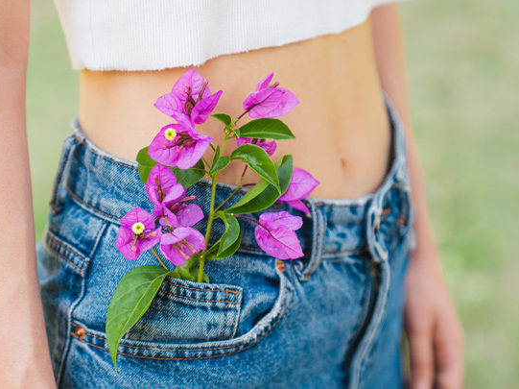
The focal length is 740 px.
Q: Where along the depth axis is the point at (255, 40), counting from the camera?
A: 57.6 centimeters or so.
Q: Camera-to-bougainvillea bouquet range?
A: About 52.2 centimeters from the camera.
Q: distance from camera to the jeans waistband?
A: Its depth is about 59.2 centimeters.
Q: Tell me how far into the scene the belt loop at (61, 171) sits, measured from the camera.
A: I'd say 60.0 centimeters.
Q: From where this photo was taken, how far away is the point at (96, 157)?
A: About 57.3 centimeters.
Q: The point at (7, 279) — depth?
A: I'd estimate 52.9 centimeters.
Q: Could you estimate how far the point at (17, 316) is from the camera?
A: Depth: 53.0 centimeters.
